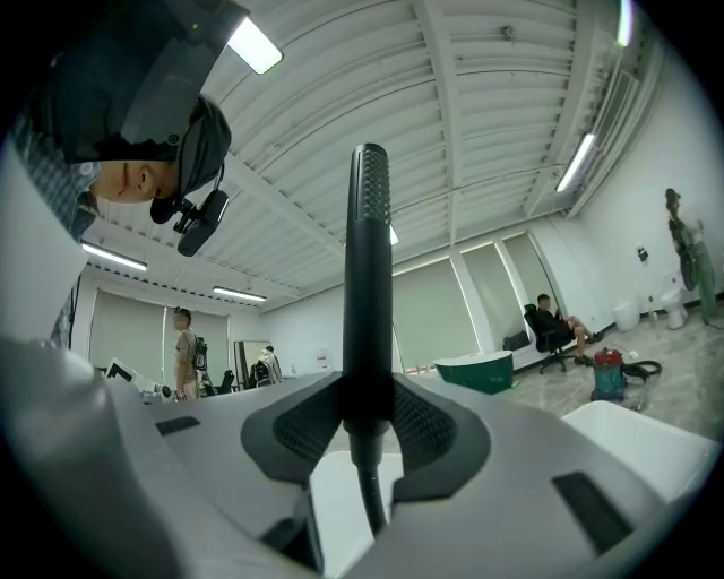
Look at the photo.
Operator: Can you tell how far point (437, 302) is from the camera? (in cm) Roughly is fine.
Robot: The depth is 342 centimetres.
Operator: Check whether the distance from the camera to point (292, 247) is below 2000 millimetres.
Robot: no
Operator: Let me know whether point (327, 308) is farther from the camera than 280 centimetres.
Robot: yes
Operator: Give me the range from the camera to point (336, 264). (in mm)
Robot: Around 3668 millimetres.
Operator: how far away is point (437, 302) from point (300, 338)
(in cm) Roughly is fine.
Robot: Around 354 centimetres.
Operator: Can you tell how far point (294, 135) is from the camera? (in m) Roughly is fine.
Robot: Depth: 1.22 metres.
